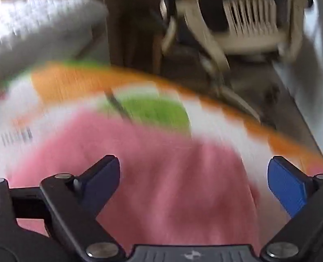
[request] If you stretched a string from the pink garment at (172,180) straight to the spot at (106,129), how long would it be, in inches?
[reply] 2.7
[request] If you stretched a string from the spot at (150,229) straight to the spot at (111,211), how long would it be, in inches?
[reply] 1.0
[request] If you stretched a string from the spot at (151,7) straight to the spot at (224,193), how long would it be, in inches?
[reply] 59.4
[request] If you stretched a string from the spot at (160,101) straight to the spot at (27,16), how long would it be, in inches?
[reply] 31.0
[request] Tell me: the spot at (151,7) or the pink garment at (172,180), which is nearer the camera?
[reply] pink garment at (172,180)
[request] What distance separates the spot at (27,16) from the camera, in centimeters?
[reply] 93.0
